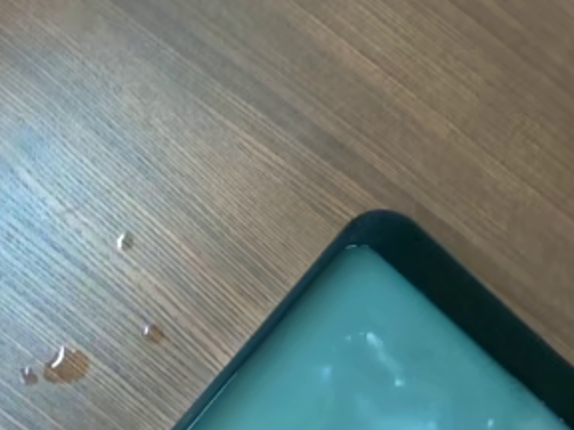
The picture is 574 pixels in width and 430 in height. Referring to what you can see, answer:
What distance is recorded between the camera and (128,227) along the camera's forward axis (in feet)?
1.063

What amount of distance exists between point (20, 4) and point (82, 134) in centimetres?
8.1

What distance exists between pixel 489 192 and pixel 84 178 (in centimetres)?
22.6

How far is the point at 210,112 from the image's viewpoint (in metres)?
0.352

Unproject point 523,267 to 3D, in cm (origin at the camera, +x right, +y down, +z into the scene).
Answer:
(13.4, 3.0, 36.7)

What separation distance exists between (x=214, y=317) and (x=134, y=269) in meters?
0.046

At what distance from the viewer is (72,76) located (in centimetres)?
34.0

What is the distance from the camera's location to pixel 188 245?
1.077 ft

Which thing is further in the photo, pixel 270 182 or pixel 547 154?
pixel 547 154

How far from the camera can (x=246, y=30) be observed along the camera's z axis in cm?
37.2

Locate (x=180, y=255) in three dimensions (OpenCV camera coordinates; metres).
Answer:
(-0.054, 0.021, 0.326)

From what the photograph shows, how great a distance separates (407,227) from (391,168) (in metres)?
0.042

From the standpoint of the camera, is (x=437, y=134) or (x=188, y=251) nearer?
(x=188, y=251)

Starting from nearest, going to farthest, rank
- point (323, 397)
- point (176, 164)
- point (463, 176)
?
point (323, 397) → point (176, 164) → point (463, 176)

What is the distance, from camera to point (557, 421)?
0.339 meters

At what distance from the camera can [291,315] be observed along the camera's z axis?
32.6 centimetres

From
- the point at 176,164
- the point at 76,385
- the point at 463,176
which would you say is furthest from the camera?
the point at 463,176

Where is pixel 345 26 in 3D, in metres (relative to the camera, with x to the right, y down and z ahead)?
(0.035, -0.113, 0.388)

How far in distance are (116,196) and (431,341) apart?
0.179 m

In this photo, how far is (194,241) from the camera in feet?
1.080

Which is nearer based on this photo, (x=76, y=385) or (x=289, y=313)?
(x=76, y=385)

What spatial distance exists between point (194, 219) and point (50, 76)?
0.107 m

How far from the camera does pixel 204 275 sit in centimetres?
32.6
